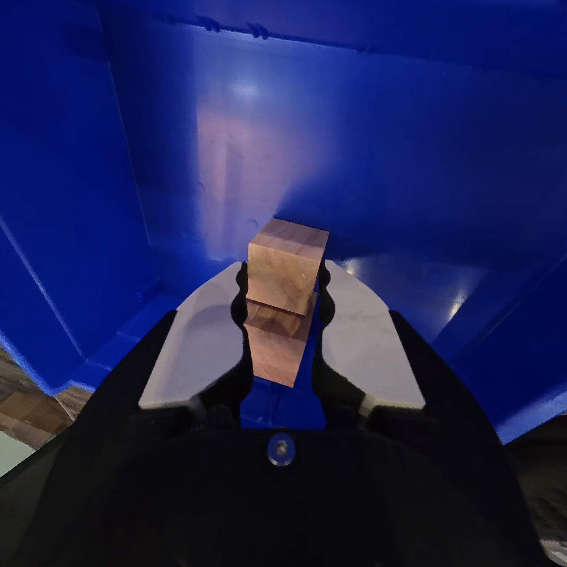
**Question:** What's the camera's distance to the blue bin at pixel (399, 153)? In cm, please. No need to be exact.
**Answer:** Roughly 12 cm from the viewpoint.

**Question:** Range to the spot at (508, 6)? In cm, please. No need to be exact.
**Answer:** Approximately 9 cm.

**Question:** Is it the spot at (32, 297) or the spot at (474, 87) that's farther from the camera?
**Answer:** Probably the spot at (32, 297).

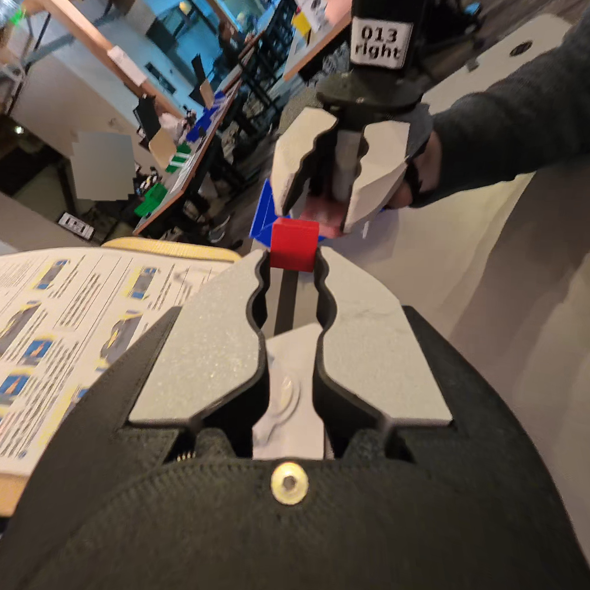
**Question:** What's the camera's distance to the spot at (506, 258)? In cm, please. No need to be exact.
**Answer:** Roughly 37 cm from the viewpoint.

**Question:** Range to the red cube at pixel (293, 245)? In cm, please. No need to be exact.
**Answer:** Approximately 13 cm.

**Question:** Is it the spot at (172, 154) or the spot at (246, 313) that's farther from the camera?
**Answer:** Probably the spot at (172, 154).

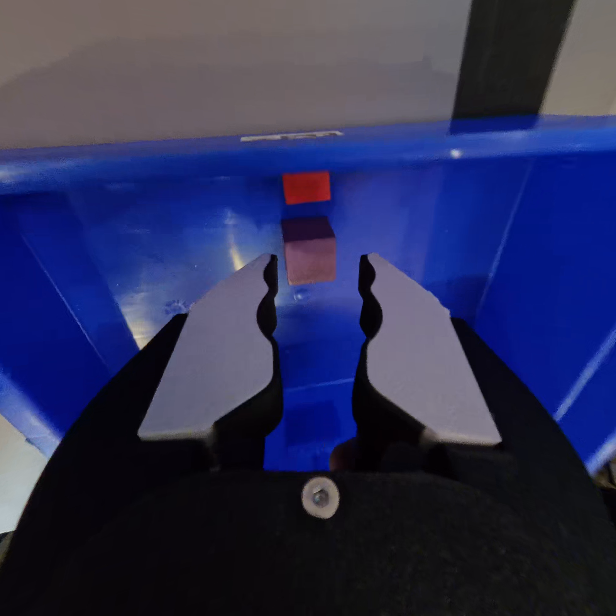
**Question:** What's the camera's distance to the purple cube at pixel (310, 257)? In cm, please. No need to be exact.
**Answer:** Roughly 15 cm from the viewpoint.

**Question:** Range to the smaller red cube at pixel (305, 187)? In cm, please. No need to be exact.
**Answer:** Approximately 13 cm.

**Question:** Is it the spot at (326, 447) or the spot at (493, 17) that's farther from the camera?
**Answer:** Probably the spot at (326, 447).

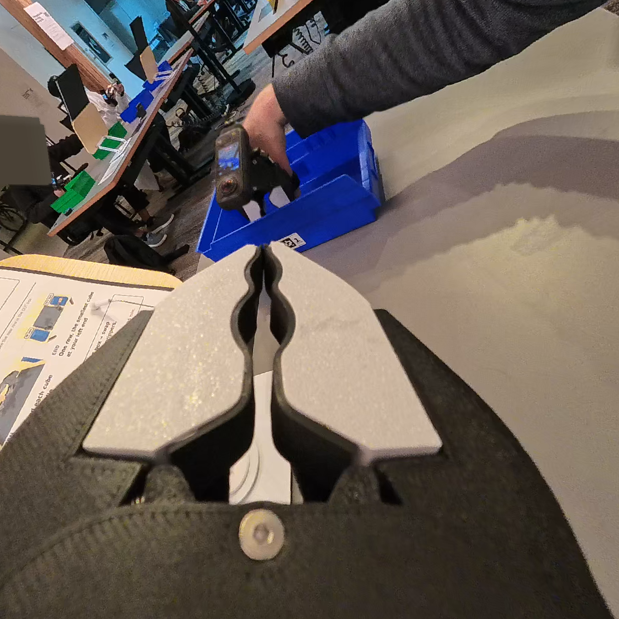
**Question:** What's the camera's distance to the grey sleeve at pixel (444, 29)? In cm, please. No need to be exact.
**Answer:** Roughly 40 cm from the viewpoint.

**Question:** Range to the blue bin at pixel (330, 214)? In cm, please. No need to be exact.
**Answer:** Approximately 53 cm.

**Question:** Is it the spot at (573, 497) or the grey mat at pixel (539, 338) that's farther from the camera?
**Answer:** Probably the grey mat at pixel (539, 338).

